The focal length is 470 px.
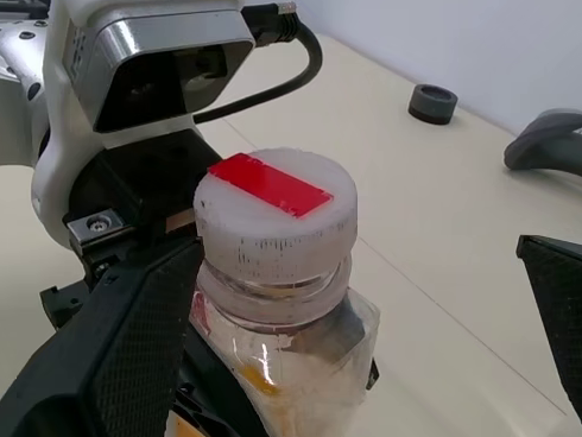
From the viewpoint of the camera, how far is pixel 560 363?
85 mm

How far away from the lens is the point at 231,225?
107 millimetres

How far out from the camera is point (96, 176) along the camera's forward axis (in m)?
0.149

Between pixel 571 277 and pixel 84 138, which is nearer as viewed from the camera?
pixel 571 277

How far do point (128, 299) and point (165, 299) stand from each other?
0.037 feet

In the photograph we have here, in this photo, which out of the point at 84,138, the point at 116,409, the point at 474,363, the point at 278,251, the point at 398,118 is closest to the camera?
the point at 116,409

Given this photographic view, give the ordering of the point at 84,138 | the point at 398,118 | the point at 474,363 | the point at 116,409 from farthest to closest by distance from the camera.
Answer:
the point at 398,118, the point at 474,363, the point at 84,138, the point at 116,409

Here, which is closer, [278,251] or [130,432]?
[130,432]

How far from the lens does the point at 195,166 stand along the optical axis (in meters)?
0.155

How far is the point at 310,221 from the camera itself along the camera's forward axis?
0.107 m

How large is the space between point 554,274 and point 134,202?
0.361ft

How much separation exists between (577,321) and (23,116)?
0.682ft

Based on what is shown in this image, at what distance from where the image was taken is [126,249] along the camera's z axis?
0.143 meters

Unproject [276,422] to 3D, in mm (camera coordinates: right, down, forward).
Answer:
(-4, 54, 125)

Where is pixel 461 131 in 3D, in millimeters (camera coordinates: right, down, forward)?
(230, -118, 621)

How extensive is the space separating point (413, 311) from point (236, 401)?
0.238m

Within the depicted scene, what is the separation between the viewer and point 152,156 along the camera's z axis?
0.153 meters

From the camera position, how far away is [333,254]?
0.111m

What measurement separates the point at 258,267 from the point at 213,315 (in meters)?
0.028

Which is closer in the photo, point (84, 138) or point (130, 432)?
point (130, 432)

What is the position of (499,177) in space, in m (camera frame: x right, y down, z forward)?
(0.241, -0.047, 0.529)

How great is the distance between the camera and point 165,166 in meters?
0.151
